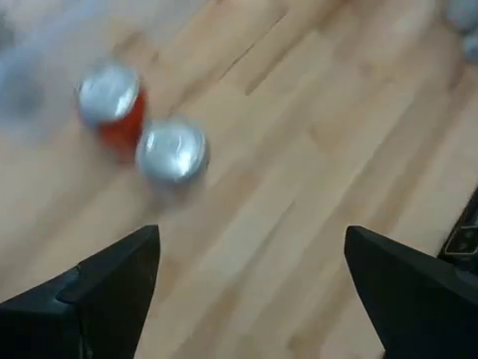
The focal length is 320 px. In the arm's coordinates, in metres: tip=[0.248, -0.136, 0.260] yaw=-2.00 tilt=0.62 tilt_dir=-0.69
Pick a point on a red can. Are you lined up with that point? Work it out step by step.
Red can: at (114, 104)
Where the gripper would land if lowered vertically: (191, 257)
Gap right in the picture ≈ -0.078 m
Gap up in the picture ≈ 0.124 m
Picture right, in the arm's axes = (cos(yaw), sin(yaw)) = (cos(-2.00), sin(-2.00)) = (-0.416, -0.909)
Picture up, in the arm's axes = (-sin(yaw), cos(yaw)) = (0.909, -0.416)
Move = gap right × picture right + gap up × picture up = -0.078 × (-0.416, -0.909) + 0.124 × (0.909, -0.416) = (0.145, 0.019) m
Target = tip + move = (0.248, -0.136) + (0.145, 0.019) = (0.393, -0.117) m
Distance to move = √(0.145² + 0.019²) = 0.146 m
Lined up (within 0.02 m)? 0.146 ≥ 0.02, so no
